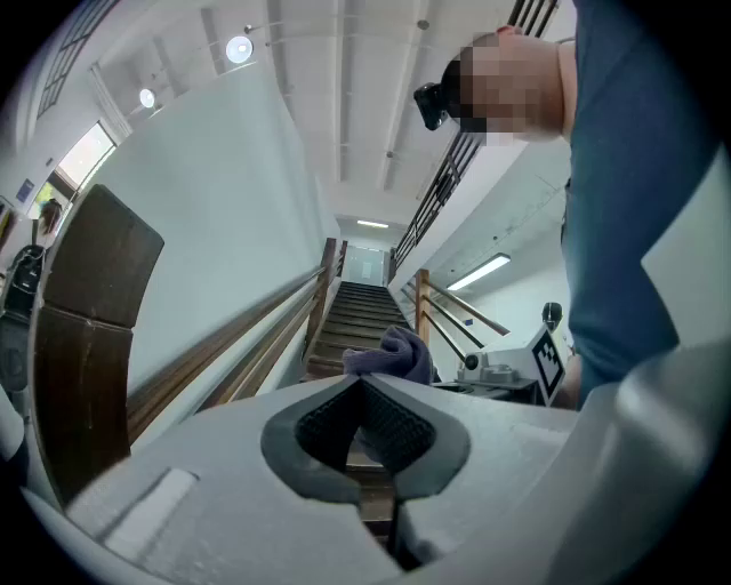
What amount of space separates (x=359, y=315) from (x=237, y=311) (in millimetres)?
2024

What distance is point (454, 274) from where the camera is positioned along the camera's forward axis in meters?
2.98

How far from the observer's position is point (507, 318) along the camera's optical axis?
2160mm

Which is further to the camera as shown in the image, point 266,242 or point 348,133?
point 348,133

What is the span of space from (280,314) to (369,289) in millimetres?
3046

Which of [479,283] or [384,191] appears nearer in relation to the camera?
[479,283]

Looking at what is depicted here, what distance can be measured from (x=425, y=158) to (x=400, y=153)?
28.52 inches

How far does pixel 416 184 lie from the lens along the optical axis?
4.96m

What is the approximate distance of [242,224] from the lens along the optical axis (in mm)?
579

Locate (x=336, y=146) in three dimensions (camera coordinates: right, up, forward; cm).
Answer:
(-82.4, 415.8, 407.6)

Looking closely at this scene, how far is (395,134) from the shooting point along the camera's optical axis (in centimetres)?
347.6

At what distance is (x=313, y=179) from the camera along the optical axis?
1318 mm

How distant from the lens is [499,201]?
1212 millimetres

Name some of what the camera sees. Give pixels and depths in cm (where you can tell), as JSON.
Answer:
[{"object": "handrail", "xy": [223, 335], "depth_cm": 44.8}, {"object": "cloth", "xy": [395, 352]}]

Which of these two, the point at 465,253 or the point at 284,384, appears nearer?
the point at 284,384

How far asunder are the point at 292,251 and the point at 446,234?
1.60 metres

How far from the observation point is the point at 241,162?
46.4 centimetres

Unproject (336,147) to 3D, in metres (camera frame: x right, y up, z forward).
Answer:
(-0.829, 4.149, 4.115)
